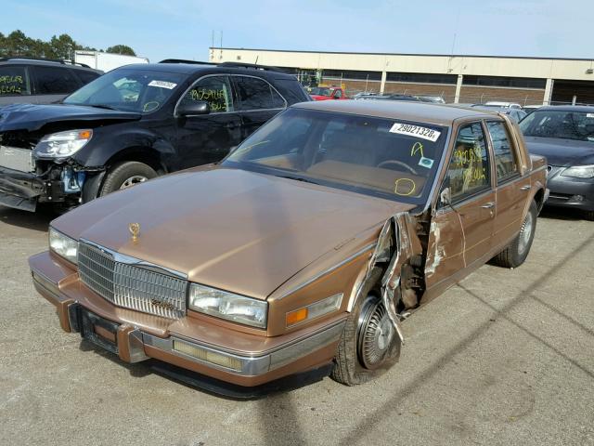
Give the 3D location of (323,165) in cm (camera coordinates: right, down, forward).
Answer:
(20, -43, 420)

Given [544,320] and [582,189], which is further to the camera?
[582,189]

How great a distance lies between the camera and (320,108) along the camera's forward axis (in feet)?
15.3

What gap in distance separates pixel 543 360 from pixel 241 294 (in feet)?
8.12

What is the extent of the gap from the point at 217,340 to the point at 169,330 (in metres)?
0.27

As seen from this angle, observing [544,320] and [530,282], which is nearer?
[544,320]

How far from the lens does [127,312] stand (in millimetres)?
2918

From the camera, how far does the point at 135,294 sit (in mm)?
2896

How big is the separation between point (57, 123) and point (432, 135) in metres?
3.81

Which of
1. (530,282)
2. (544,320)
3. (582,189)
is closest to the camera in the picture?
(544,320)

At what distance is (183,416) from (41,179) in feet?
11.9

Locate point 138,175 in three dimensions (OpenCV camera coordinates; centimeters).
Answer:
(-174, -52, 607)

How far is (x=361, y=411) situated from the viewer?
3.10 m

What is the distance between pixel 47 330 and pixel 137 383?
1.00m

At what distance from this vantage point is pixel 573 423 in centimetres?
314

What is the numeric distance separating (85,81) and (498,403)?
9.28 m

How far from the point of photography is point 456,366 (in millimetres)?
3732

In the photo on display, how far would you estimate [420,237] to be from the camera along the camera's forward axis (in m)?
3.64

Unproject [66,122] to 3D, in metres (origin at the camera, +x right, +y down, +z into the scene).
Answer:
(-2.37, -1.03, 5.69)

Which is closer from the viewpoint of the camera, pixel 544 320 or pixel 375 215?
pixel 375 215

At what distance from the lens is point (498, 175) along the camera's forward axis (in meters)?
4.83

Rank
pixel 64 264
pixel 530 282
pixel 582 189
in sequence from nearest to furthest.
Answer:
pixel 64 264
pixel 530 282
pixel 582 189

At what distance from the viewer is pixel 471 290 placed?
5.29 metres
